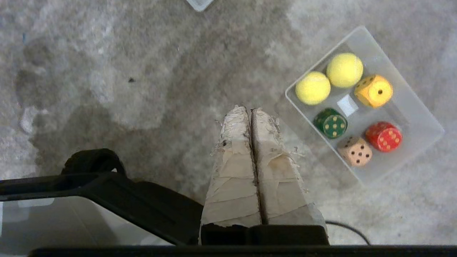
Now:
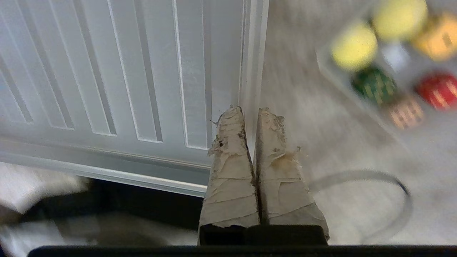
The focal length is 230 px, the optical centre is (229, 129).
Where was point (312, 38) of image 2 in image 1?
[282, 80]
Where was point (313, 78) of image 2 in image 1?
[282, 113]
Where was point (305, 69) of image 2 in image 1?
[276, 104]
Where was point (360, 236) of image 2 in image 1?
out of view
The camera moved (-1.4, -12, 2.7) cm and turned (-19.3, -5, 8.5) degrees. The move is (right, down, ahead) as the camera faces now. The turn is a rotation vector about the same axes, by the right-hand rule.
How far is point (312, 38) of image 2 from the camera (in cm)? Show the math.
In image 1: (282, 80)
Lens distortion: small
With the camera's turn undone = (282, 80) rotated by (19.3, 5, -8.5) degrees = (298, -24)
Shift in y = -24 - 38 = -62 px
Pixels from centre = -24 - 129 = -153 px
Depth = (focal length * move down - pixels from centre * move ahead) / shift = (230 * (-12) - (-153) * 2.7) / (-62) = (-2760 - (-413.1)) / (-62) = -2346.9 / (-62) = 37.9 cm
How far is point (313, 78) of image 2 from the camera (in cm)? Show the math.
In image 1: (282, 113)
Lens distortion: small
With the camera's turn undone = (282, 113) rotated by (19.3, 5, -8.5) degrees = (300, 18)
Shift in y = 18 - 78 = -60 px
Pixels from centre = 18 - 129 = -111 px
Depth = (focal length * move down - pixels from centre * move ahead) / shift = (230 * (-12) - (-111) * 2.7) / (-60) = (-2760 - (-299.7)) / (-60) = -2460.3 / (-60) = 41.0 cm
